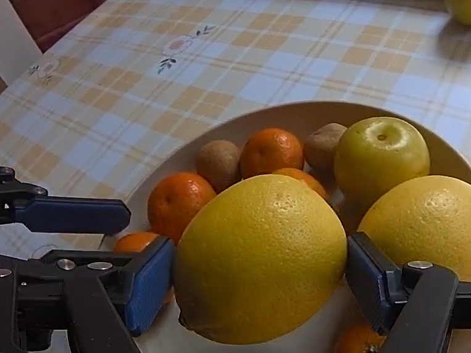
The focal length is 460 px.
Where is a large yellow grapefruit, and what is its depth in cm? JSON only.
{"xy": [260, 257], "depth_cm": 12.1}
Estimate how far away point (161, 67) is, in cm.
39.7
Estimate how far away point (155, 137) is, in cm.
33.2
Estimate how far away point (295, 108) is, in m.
0.27
